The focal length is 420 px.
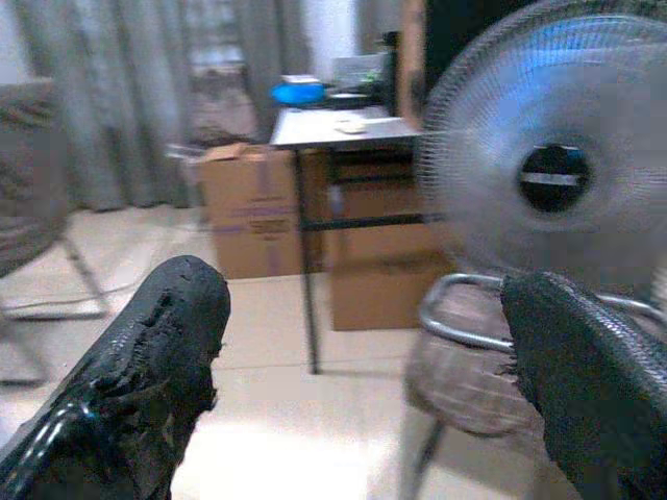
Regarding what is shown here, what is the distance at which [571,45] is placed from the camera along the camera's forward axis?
576 mm

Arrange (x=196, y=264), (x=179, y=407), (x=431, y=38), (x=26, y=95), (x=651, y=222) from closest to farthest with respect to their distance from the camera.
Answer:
(x=179, y=407) < (x=196, y=264) < (x=651, y=222) < (x=431, y=38) < (x=26, y=95)

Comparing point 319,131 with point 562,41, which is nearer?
point 562,41

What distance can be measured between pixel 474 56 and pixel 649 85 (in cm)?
22.9

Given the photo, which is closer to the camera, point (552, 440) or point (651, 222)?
point (552, 440)

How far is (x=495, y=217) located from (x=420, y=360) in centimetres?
25.9

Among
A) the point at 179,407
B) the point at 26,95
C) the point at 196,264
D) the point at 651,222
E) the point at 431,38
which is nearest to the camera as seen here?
the point at 179,407

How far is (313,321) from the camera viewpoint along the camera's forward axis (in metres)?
1.17

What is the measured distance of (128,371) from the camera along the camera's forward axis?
0.06m

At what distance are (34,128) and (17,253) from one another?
0.35m

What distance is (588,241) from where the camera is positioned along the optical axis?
0.60 metres

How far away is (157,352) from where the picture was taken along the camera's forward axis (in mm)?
68

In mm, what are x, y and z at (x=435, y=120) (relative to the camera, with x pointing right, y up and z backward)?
(166, 204, -690)

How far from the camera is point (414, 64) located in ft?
3.29

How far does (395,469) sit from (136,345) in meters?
1.02

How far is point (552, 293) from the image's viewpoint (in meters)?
0.08

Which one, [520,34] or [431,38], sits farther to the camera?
[431,38]

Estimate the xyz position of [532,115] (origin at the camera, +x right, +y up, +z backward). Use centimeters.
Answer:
(28.2, 18.5, -59.9)

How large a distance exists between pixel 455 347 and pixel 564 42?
1.561ft

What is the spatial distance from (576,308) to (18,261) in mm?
1461

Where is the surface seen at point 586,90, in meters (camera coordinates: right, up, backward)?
(0.345, 0.212, -0.576)

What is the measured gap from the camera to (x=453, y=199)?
69.9cm

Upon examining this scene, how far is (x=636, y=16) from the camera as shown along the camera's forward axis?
1.795ft
